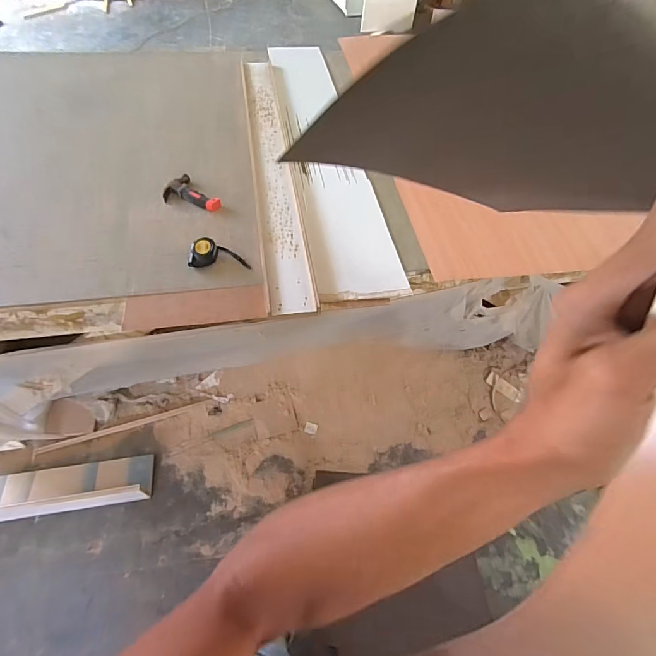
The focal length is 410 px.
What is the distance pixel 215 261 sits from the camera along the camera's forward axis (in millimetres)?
908

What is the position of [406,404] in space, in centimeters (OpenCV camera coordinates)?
(29.2, 27.6, 152.9)

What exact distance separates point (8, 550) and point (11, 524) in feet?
0.237

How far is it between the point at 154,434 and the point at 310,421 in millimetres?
555

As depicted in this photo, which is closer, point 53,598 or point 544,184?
point 544,184

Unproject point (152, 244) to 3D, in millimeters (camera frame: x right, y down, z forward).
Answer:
(-410, -199, 935)

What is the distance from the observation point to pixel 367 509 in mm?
263

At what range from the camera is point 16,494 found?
132.7 centimetres

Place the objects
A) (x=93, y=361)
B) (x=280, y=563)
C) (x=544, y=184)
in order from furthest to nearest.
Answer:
1. (x=93, y=361)
2. (x=544, y=184)
3. (x=280, y=563)

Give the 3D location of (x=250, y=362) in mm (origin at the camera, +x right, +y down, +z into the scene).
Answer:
(-279, 121, 1490)

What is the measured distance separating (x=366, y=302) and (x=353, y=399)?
2.349 ft

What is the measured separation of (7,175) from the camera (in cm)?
102.1

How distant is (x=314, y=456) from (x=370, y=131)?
114.2 cm

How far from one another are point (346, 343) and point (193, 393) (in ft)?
1.998

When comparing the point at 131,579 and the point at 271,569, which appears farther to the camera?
the point at 131,579

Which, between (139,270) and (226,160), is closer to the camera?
(139,270)

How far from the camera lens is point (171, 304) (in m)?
0.848

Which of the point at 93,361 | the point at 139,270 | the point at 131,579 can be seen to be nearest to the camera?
the point at 139,270

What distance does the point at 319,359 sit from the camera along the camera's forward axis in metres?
1.523

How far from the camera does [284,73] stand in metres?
1.386

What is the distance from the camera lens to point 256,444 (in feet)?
4.776

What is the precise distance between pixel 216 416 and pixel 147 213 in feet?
2.595

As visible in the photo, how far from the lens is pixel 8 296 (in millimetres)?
857
